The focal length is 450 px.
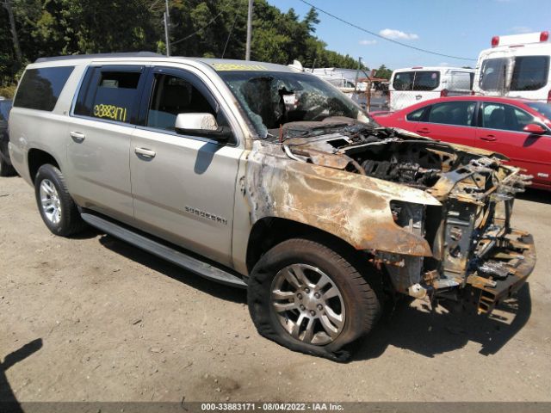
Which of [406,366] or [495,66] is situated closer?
[406,366]

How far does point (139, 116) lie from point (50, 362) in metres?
2.04

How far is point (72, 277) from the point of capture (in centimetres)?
425

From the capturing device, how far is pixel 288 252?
9.60 feet

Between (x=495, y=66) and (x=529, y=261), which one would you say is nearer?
(x=529, y=261)

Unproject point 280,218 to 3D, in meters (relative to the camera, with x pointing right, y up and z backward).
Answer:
(0.03, -0.09, -3.07)

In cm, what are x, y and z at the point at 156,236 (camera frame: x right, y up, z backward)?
(-107, -27, -402)

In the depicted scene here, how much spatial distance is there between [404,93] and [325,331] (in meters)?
13.2

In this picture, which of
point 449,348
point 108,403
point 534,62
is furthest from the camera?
point 534,62

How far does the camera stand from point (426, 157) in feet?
13.1

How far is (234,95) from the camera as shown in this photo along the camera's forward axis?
3.32 meters

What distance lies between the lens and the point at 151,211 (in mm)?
3809

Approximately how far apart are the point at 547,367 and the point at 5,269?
15.5 feet

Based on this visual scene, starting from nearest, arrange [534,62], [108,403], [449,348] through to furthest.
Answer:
[108,403] → [449,348] → [534,62]

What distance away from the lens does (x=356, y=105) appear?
4.58m

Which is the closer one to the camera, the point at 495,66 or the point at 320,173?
the point at 320,173

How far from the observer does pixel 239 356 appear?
10.1 ft

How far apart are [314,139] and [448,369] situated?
1846 millimetres

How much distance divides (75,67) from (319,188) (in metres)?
3.29

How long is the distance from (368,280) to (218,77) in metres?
1.88

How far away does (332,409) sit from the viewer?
8.59ft

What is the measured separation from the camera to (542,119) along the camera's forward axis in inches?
262

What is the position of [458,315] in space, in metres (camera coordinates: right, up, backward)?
(1.48, -0.88, -3.61)
